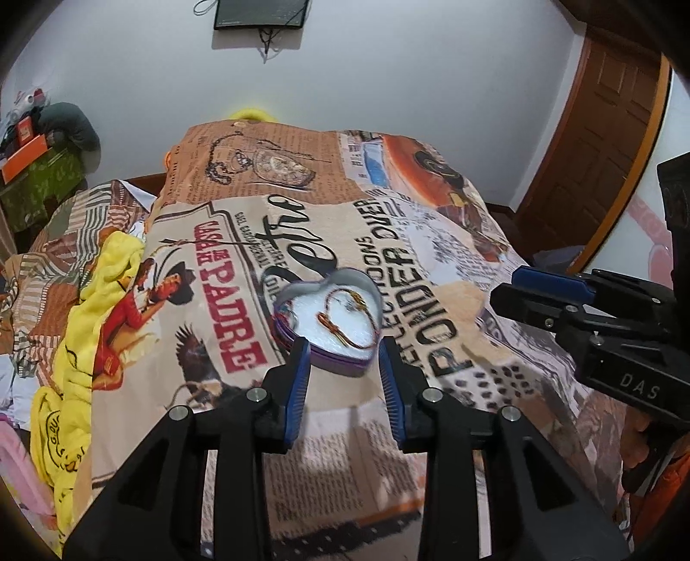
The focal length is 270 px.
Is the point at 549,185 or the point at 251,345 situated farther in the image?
the point at 549,185

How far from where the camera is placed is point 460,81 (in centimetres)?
110.7

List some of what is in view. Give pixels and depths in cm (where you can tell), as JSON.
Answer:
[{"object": "thin gold-and-red chain", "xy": [345, 317]}, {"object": "crumpled yellow cloth", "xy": [87, 327]}, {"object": "printed bedspread", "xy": [431, 242], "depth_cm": 35.8}]

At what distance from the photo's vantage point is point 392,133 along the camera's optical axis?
1326 mm

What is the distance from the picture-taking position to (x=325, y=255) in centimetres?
30.0

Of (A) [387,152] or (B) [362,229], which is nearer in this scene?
(B) [362,229]

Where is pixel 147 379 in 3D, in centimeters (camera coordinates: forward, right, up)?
(18.0, -18.3, -9.3)

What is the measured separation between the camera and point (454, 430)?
6.1cm

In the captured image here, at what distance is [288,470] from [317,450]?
0.027 metres

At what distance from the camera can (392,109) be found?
3.973 feet

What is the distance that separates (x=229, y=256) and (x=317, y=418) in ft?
0.628

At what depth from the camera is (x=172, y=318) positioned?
216 mm

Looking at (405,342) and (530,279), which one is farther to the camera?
(405,342)

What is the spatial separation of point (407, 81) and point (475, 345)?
1.416 metres

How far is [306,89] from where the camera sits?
1.041m

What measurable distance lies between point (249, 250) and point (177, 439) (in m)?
0.263

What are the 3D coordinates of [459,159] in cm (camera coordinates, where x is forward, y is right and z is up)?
(153.8, 75.9, 79.3)

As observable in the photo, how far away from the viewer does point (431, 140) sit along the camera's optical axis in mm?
1397
